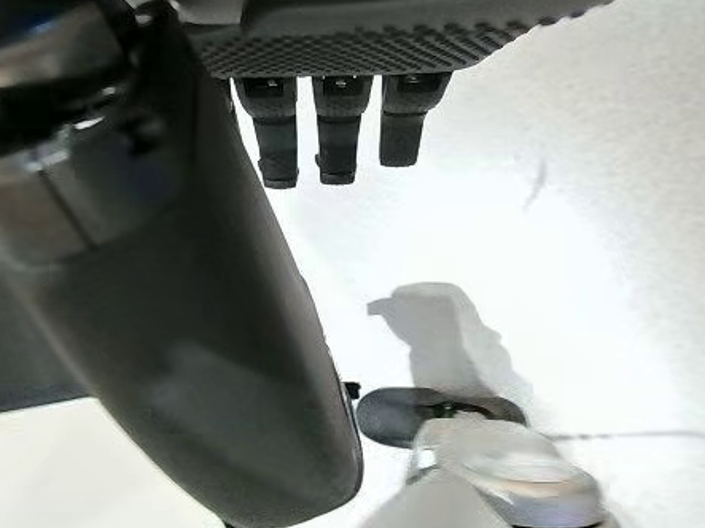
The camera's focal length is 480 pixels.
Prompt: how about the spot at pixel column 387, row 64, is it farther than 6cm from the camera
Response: yes

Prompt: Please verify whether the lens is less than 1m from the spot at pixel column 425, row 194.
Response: yes

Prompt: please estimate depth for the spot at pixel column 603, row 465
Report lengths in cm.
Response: approx. 55.7cm

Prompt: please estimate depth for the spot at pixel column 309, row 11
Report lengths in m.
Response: approx. 0.060m

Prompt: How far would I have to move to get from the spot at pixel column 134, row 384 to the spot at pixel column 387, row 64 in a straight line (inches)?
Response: approx. 2.6in

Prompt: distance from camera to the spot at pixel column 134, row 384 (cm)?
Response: approx. 6.3cm

